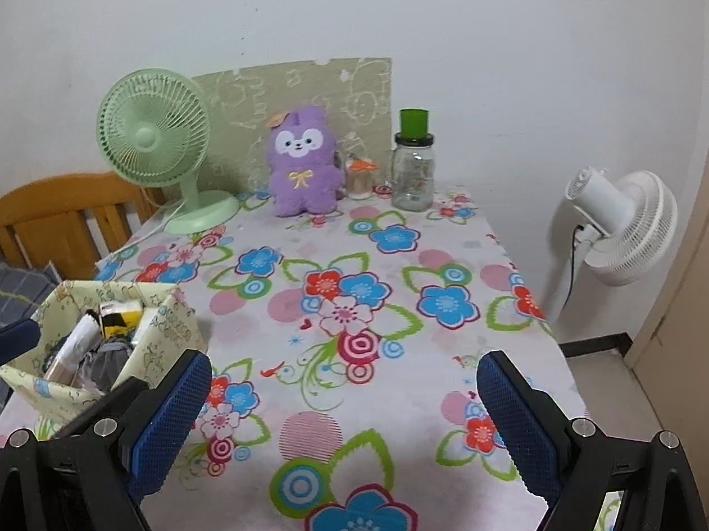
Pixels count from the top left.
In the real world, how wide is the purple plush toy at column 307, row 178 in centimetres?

The width of the purple plush toy at column 307, row 178 is 12.8 cm.

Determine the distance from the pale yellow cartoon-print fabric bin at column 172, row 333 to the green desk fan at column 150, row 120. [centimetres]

The Euclidean distance from the pale yellow cartoon-print fabric bin at column 172, row 333 to the green desk fan at column 150, row 120 measures 37.2 cm.

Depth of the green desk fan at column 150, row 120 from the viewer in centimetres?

The green desk fan at column 150, row 120 sits 47.2 cm from the camera.

